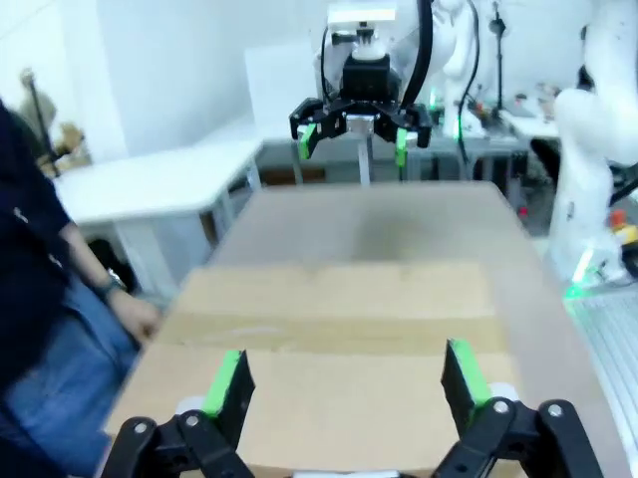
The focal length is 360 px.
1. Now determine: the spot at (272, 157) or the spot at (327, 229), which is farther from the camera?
spot at (272, 157)
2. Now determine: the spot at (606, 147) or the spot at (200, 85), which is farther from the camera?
spot at (200, 85)
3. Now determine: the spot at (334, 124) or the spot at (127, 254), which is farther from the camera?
spot at (127, 254)
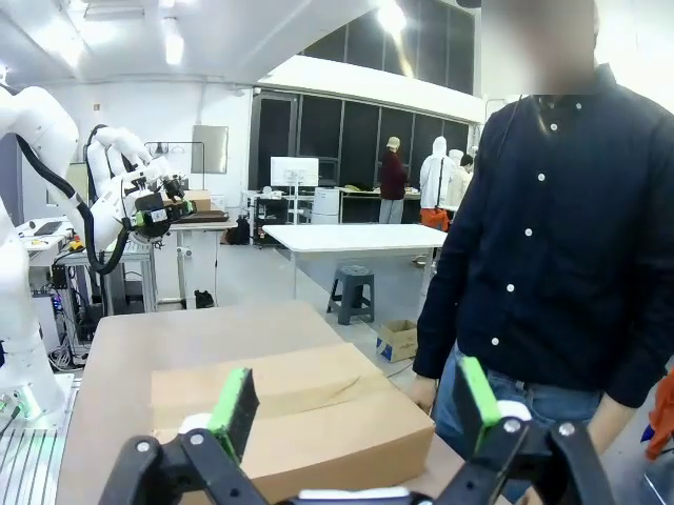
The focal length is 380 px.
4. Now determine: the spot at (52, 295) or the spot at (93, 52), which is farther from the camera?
spot at (93, 52)
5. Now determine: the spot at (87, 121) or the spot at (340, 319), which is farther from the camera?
spot at (87, 121)
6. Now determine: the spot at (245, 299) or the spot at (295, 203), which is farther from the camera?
spot at (295, 203)
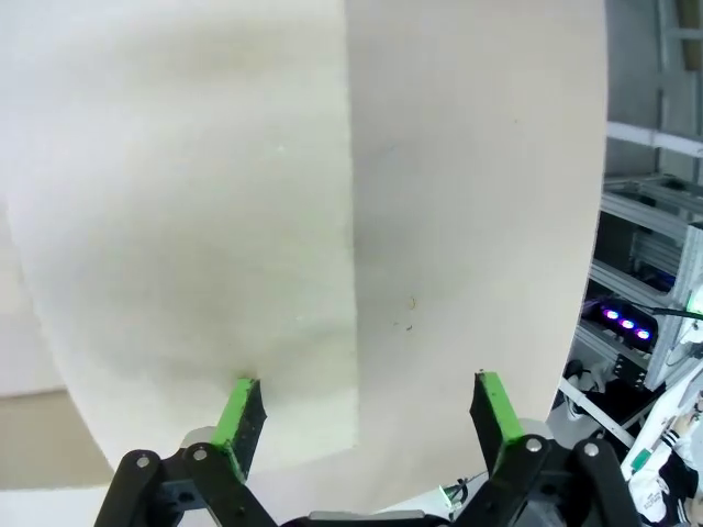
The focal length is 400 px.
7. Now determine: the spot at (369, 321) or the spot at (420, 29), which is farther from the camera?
spot at (369, 321)
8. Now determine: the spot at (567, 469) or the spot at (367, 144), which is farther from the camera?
spot at (367, 144)
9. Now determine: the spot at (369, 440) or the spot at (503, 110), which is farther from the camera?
spot at (369, 440)
